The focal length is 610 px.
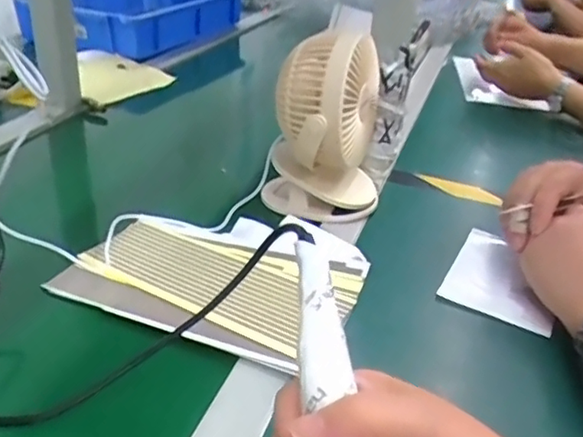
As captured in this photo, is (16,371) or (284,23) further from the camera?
(284,23)

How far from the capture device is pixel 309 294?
0.937 feet

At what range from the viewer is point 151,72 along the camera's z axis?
1.058 meters

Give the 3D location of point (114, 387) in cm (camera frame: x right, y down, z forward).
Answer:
(-12.8, 12.3, 44.1)

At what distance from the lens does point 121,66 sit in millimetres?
1068

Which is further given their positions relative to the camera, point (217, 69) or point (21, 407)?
point (217, 69)

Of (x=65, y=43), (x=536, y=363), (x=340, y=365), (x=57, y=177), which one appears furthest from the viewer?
(x=57, y=177)

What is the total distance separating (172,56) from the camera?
1249 mm

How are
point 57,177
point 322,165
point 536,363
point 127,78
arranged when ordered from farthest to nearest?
point 127,78
point 57,177
point 322,165
point 536,363

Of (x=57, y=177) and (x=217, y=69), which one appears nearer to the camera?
(x=57, y=177)

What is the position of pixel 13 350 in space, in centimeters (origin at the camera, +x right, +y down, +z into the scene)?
(-23.6, 11.2, 51.7)

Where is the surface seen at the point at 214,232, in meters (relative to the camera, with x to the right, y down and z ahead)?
(-0.075, 0.014, 0.591)

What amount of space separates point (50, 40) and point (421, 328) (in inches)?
23.62

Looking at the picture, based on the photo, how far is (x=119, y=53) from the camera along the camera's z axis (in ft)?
3.644

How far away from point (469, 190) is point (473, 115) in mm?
374

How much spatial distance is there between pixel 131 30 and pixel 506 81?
670 millimetres

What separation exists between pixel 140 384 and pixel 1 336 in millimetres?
158

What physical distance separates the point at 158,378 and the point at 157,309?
69 millimetres

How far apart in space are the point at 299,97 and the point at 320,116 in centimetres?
3.5

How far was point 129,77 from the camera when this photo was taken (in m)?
1.036

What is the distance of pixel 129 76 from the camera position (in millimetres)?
1039

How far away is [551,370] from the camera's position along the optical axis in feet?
1.579

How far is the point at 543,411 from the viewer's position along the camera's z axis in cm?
48.5
